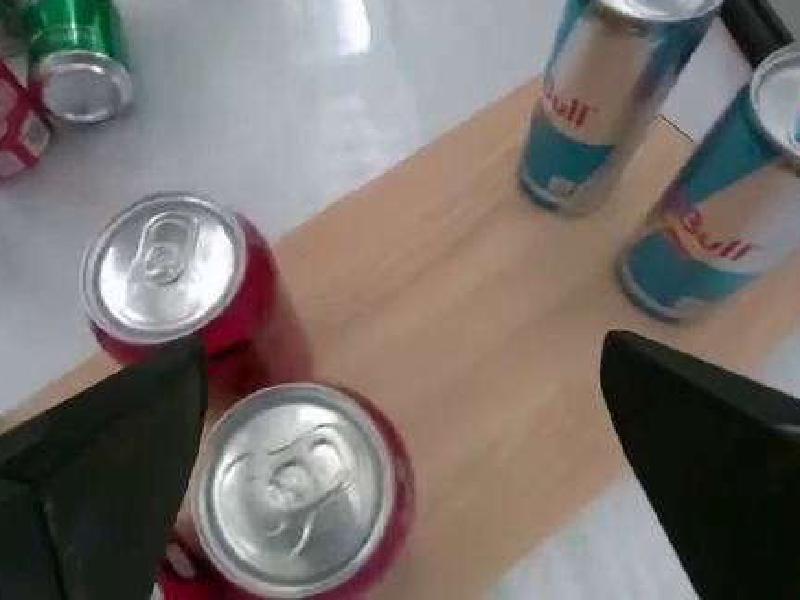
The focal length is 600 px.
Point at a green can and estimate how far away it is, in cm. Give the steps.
Pixel: (80, 76)
Edge pixels: (29, 40), (122, 30)
Apparent size = √((122 − 29)² + (40 − 30)²) = 94 px
True size ≈ 6.0 cm
Depth = focal length × true size ÷ apparent size = 600 × 6.0 ÷ 94 = 38.3 cm
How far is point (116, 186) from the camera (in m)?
0.407
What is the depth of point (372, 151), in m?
0.403
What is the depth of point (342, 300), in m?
0.311
